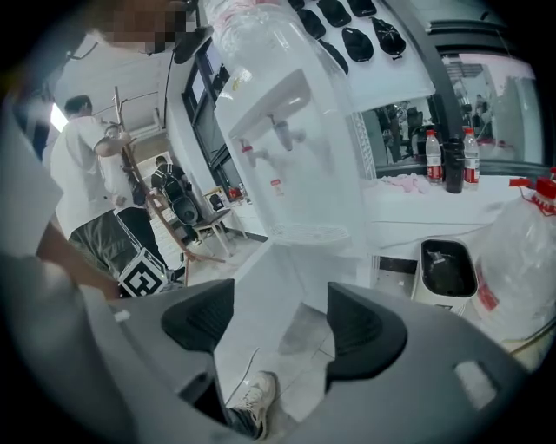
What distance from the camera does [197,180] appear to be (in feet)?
5.999

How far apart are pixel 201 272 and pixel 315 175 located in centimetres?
144.5

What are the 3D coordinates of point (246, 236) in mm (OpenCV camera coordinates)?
(-423, 211, 1487)

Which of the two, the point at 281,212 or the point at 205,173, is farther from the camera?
the point at 205,173

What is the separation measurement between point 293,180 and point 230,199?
1900 mm

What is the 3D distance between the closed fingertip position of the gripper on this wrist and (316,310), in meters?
0.581

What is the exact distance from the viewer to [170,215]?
2.047 metres

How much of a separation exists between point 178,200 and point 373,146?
203.0cm

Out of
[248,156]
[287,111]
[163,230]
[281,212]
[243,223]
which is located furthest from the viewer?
[163,230]

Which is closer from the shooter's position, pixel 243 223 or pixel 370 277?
pixel 370 277

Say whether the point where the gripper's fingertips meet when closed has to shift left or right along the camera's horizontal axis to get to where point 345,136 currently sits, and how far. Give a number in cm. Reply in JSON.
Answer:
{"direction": "right", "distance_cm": 9.4}

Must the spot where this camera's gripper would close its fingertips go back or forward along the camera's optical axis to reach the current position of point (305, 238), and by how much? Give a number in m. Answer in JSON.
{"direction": "forward", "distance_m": 0.180}

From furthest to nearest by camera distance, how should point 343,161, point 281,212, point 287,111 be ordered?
1. point 281,212
2. point 287,111
3. point 343,161

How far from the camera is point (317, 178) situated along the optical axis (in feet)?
0.807

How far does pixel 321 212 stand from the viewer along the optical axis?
0.277m

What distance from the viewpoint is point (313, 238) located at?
0.272 m

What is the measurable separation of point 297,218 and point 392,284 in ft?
1.846

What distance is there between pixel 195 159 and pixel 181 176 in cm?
34.5

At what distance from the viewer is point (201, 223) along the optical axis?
1.265 meters

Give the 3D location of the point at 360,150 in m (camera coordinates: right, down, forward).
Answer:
(0.138, -0.121, 0.198)

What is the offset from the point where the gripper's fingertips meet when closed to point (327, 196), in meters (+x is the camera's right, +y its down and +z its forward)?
(0.097, -0.096, 0.143)

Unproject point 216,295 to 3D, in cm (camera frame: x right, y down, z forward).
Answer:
(-3.9, 4.6, 6.7)

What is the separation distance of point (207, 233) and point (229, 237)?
753 mm

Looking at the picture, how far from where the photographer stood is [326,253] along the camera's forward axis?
284mm

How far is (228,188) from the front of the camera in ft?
6.535

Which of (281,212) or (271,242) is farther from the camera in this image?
(271,242)

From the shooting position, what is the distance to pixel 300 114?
19.5 cm
